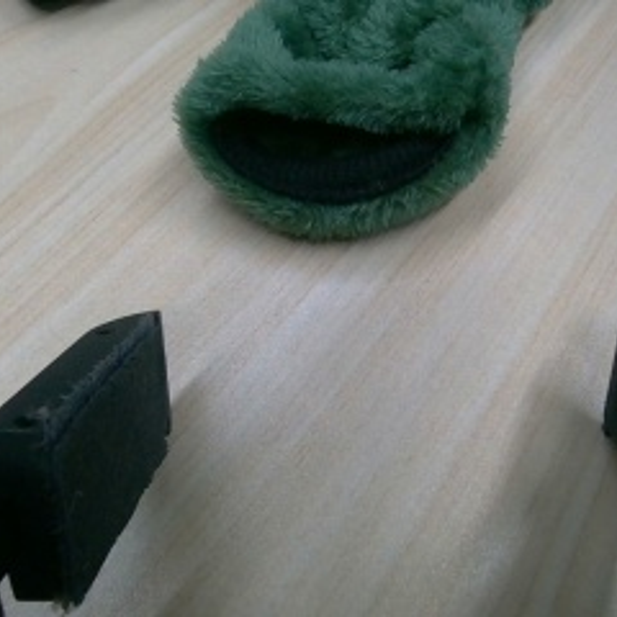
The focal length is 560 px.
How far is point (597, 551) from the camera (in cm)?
9.1
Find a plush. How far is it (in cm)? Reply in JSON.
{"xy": [345, 98], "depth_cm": 10.5}
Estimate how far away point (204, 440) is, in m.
0.101
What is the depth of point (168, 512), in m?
0.095
